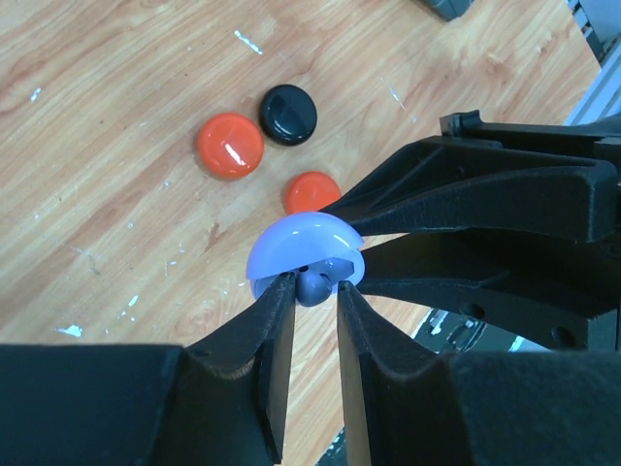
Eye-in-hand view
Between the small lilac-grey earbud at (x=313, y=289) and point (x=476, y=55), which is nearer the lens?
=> small lilac-grey earbud at (x=313, y=289)
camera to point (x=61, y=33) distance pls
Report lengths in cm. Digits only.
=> 25.3
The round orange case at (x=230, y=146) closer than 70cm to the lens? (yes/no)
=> Yes
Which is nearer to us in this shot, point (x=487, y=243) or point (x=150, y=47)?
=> point (x=487, y=243)
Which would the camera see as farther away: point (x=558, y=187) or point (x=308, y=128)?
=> point (x=308, y=128)
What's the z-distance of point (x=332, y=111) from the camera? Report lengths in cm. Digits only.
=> 33.6
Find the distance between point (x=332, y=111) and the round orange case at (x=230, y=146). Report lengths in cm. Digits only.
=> 10.6
